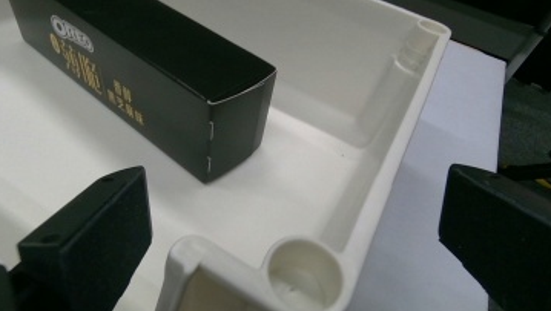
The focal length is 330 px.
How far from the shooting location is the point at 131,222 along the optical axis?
7.8 centimetres

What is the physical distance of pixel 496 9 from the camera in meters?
1.531

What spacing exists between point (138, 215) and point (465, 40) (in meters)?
1.931

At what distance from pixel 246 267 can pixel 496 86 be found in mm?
369

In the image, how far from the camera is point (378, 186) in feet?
0.298

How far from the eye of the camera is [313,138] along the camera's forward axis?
225mm

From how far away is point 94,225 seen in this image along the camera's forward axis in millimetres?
64

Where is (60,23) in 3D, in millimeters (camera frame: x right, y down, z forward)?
(-122, -75, 185)

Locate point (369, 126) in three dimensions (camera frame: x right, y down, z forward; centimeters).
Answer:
(6.4, -2.0, 23.0)

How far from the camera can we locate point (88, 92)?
0.211 metres

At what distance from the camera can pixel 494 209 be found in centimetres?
7.5

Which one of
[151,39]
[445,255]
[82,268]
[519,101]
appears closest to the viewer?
[82,268]

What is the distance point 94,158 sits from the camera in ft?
0.583

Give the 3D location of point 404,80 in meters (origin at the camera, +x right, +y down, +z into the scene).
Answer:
(0.076, -0.045, 0.200)

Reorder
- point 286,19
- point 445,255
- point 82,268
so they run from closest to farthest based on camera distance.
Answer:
point 82,268 < point 445,255 < point 286,19

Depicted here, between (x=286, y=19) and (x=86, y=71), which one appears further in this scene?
(x=286, y=19)

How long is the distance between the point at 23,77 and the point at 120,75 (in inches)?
3.52

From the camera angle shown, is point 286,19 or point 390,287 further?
point 286,19

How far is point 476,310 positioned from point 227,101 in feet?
0.517

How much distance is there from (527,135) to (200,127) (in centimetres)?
192.2

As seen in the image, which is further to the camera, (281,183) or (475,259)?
(281,183)

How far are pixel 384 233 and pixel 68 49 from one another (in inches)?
8.44

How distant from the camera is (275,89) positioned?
0.831ft
